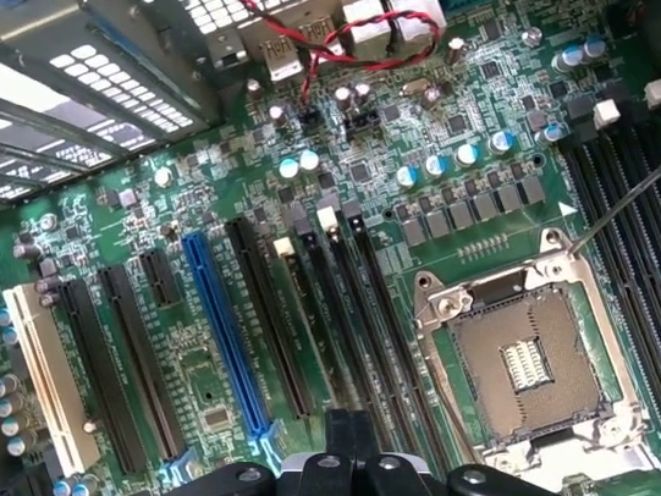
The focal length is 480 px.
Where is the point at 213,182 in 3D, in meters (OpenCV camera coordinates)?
(-0.053, -0.029, 0.214)

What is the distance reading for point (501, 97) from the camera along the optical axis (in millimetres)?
207

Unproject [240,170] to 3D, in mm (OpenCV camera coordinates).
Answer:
(-40, -35, 213)

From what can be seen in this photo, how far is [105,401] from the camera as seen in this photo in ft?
0.682

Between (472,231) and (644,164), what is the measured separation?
0.074m

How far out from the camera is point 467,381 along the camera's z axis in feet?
0.685

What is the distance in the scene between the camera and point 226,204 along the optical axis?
21.4cm

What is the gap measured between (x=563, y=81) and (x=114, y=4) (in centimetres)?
17.7

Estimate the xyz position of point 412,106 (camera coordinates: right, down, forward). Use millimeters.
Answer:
(35, -61, 209)

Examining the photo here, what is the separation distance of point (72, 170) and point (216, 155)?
2.48 inches

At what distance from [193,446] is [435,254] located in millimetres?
138

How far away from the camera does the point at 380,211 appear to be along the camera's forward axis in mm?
211

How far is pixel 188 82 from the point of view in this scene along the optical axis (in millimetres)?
177

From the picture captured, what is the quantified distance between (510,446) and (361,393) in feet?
0.218

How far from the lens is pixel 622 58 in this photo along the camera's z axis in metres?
0.205

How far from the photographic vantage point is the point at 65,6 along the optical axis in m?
0.103

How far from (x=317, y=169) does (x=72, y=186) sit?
11.4 centimetres

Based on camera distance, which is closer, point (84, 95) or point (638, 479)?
point (84, 95)

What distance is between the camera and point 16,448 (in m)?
0.209

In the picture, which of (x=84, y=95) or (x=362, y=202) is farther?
(x=362, y=202)

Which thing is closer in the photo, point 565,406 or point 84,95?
point 84,95
